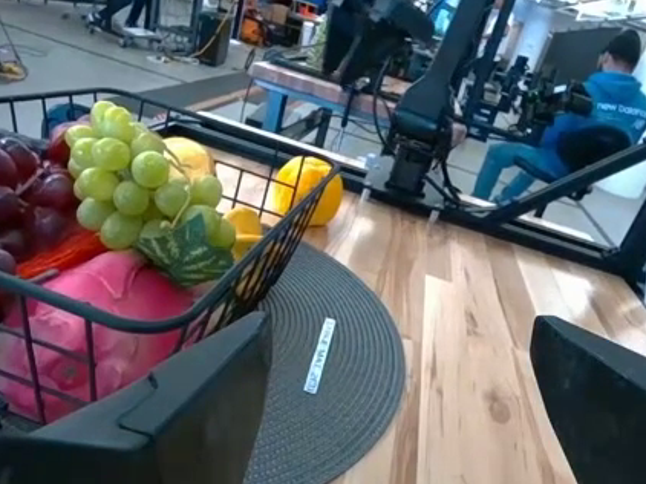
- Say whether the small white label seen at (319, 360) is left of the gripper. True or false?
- true
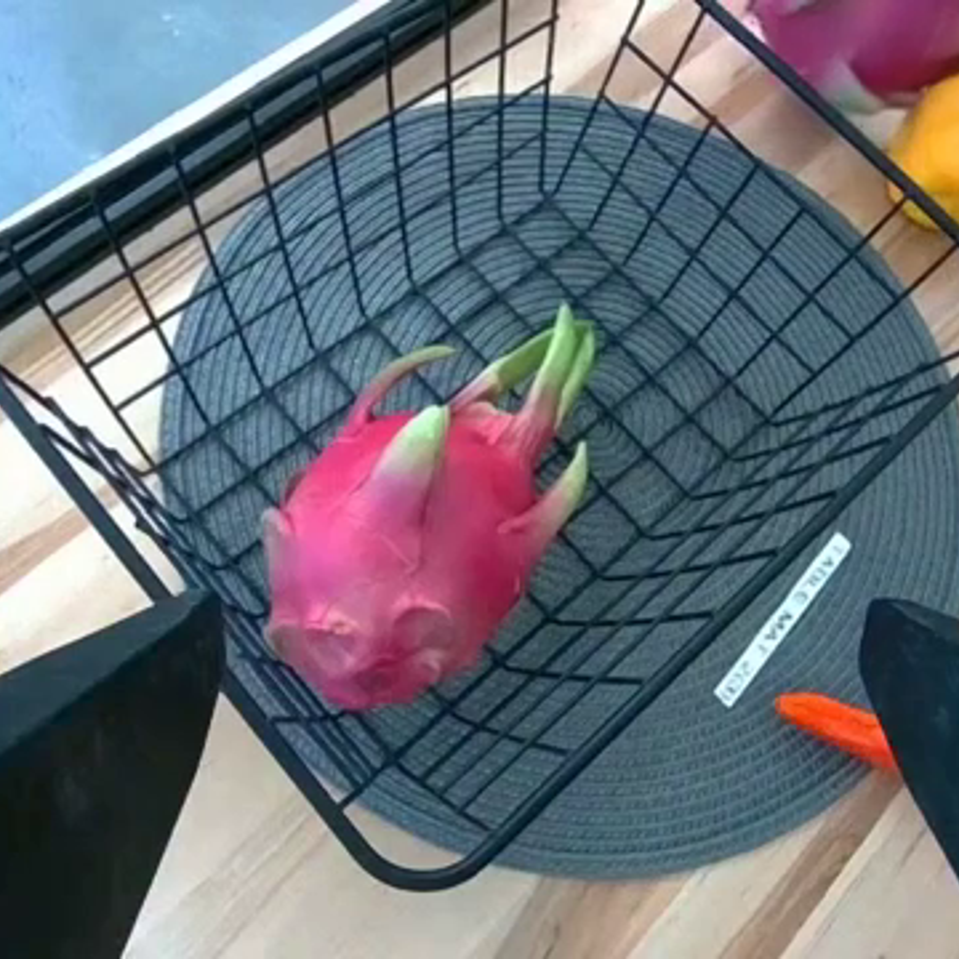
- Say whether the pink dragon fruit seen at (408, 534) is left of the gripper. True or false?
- true
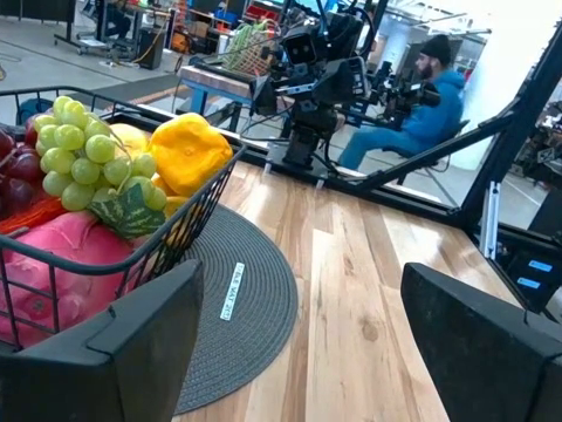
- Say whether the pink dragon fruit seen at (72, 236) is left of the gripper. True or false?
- true
